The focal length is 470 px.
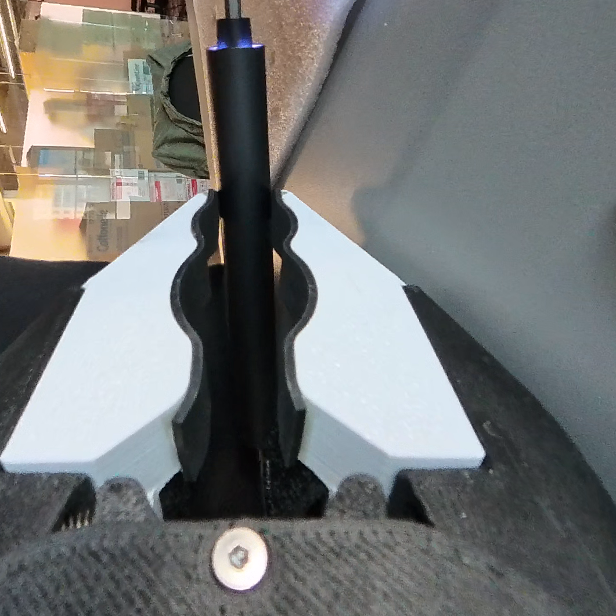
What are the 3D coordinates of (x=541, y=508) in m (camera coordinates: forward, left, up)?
(0.067, -0.028, -0.024)

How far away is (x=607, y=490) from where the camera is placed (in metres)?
0.074

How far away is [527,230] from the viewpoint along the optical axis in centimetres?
8.0

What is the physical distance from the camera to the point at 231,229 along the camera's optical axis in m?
0.136

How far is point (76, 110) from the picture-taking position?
109.97 inches

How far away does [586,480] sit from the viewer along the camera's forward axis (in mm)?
71

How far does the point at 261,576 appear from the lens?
55 millimetres

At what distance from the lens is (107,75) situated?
300.5 cm

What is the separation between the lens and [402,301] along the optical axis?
0.095 metres

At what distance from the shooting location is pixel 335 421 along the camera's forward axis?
73 millimetres

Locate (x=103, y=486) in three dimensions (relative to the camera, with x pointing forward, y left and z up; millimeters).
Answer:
(62, 27, -22)

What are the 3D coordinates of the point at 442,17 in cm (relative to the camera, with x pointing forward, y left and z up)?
(9.1, -2.7, 6.0)
